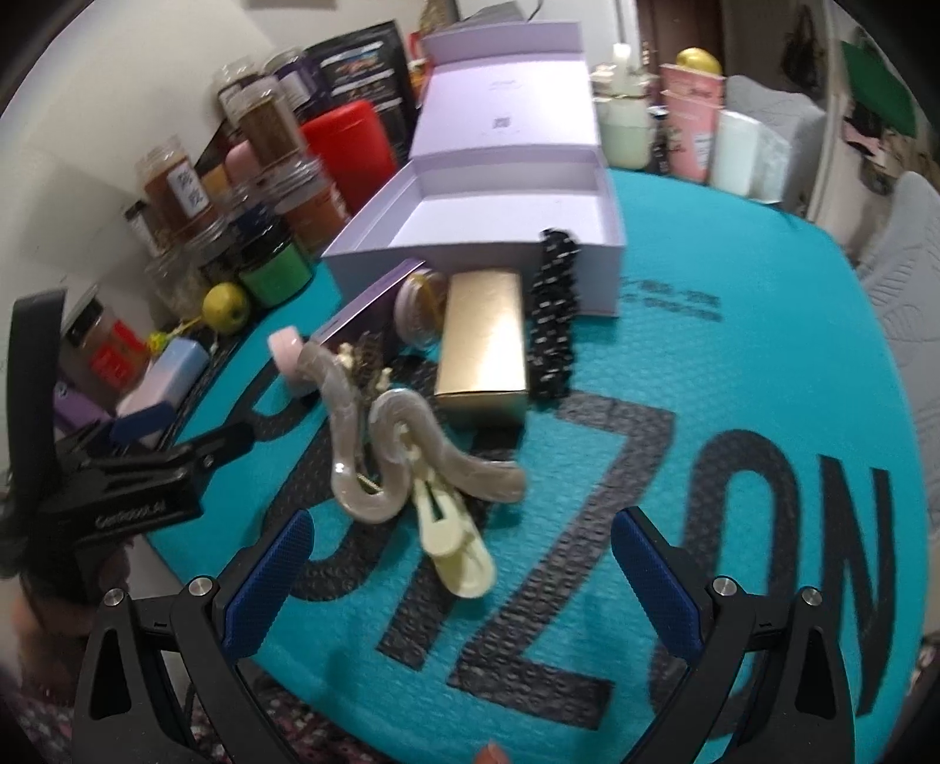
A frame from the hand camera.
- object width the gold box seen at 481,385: 4.5 cm
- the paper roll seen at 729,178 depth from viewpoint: 31.2 cm
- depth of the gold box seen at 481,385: 17.8 cm
